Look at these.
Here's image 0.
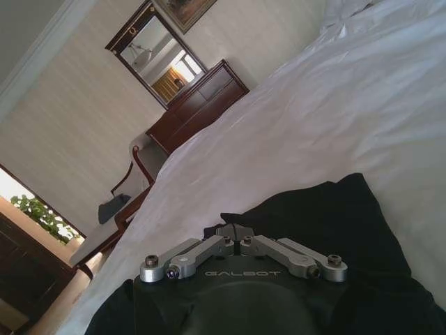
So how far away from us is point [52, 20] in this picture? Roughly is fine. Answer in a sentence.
It's 301 centimeters away.
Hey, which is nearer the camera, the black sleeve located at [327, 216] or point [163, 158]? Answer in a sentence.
The black sleeve located at [327, 216] sits closer.
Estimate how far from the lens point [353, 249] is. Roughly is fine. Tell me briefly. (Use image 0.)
22 centimeters from the camera.
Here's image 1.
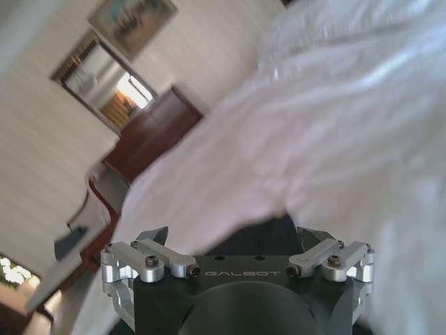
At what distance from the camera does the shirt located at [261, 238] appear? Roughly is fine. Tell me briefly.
43 centimeters from the camera.
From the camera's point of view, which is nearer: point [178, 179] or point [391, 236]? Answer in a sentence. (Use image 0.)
Point [391, 236] is in front.
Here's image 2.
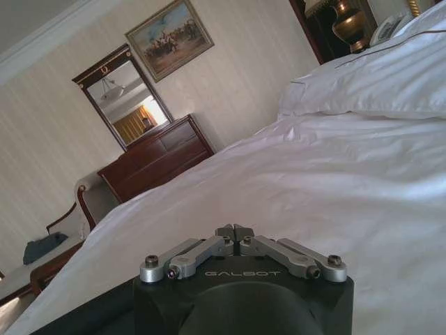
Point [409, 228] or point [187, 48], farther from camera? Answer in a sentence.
My answer is point [187, 48].
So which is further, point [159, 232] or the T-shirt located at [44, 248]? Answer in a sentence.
That would be the T-shirt located at [44, 248].
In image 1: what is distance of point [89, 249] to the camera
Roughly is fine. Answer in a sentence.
Point [89, 249] sits about 171 centimeters away.
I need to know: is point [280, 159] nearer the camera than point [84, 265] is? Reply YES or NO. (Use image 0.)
YES
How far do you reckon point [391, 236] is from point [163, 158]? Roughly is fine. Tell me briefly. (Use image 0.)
Approximately 322 centimeters.
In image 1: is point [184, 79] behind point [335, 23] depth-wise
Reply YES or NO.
YES
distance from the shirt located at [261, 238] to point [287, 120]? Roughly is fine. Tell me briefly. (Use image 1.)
Approximately 32 centimeters.
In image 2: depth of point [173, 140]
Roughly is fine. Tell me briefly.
Roughly 282 centimeters.
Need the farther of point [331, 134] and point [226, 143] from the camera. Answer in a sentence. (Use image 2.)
It would be point [226, 143].
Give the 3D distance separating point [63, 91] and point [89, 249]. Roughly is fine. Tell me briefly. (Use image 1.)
Just about 224 centimeters.
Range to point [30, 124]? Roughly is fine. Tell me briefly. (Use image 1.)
About 321 centimeters.
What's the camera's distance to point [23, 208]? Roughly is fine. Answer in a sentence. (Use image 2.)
It's 338 centimeters away.
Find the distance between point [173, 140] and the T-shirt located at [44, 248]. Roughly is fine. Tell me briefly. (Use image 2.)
Straight line: 200 centimeters.
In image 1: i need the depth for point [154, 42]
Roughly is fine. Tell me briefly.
About 310 centimeters from the camera.
